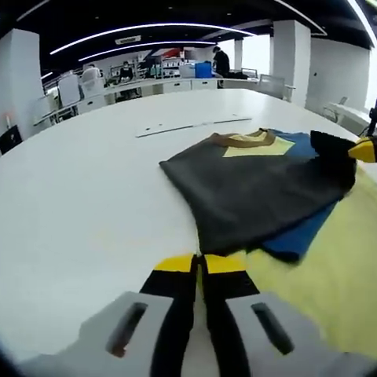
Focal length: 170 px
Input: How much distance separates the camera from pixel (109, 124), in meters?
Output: 0.435 m
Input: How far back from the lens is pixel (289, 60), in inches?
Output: 101.0 in
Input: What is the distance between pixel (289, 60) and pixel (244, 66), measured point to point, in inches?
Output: 92.7 in
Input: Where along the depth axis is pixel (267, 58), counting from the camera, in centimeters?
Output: 357.3 cm
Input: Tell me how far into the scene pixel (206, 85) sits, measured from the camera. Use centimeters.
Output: 206.3 cm
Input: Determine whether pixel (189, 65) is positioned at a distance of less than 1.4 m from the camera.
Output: no
